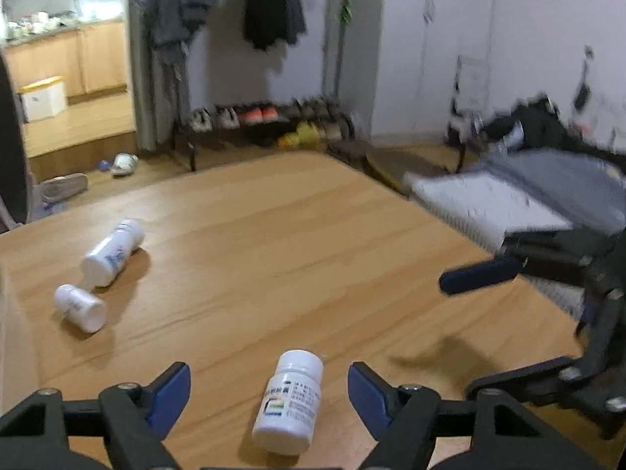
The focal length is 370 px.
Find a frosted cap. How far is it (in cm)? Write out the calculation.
Position in the image: (294, 360)
Endpoints: (279, 358), (323, 369)
Apparent size = √((323 - 279)² + (369 - 358)²) = 45 px
Physical size ≈ 2.7 cm
Depth = focal length × physical size / apparent size = 370 × 2.7 / 45 = 22.2 cm
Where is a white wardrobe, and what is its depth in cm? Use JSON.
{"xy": [410, 29], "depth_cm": 168.0}
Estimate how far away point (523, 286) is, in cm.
31.7
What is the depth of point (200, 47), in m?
1.725
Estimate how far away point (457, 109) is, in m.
2.184
